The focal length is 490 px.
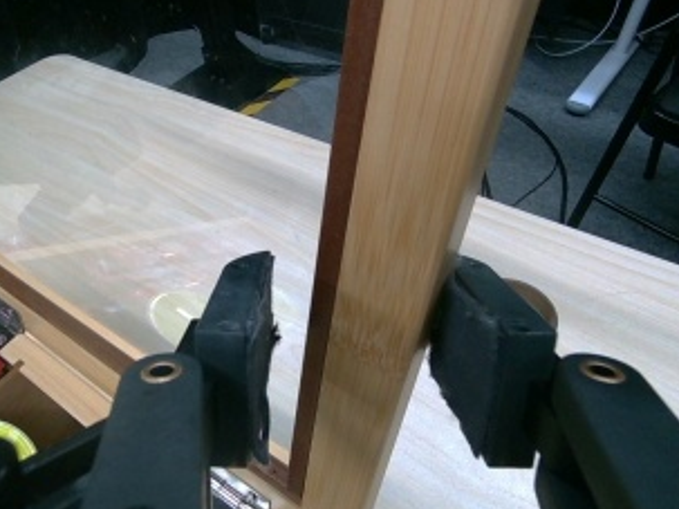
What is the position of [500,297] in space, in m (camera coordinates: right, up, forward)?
(0.026, -0.007, 0.081)

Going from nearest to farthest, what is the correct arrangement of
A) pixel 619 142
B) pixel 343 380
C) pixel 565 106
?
pixel 343 380, pixel 619 142, pixel 565 106

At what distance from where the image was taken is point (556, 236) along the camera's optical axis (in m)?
0.334

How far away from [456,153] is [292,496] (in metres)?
0.117

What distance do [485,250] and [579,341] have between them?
8.0 cm

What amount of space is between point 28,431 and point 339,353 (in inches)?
7.02

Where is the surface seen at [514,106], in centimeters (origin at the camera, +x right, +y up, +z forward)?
(54.3, 46.2, 155.7)

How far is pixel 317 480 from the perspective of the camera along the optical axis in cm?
12.4

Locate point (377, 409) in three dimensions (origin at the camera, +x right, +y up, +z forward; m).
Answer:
(0.007, -0.030, 0.096)

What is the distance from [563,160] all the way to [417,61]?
147.6 cm

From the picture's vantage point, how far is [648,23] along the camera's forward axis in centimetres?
168.1

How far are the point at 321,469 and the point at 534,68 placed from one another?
1.846 m

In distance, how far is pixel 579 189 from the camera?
131.4 cm

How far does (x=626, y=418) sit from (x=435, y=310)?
34mm

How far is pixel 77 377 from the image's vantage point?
18.7 centimetres

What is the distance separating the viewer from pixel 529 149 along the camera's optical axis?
55.99 inches

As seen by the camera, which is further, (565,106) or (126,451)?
(565,106)

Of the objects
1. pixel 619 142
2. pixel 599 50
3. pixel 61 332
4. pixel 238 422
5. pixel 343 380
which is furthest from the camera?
pixel 599 50

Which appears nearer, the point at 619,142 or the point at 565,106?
the point at 619,142

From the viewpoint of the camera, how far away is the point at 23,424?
19.6 cm

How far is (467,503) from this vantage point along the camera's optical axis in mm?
226

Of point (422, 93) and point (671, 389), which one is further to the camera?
point (671, 389)

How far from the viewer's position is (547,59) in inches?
68.15
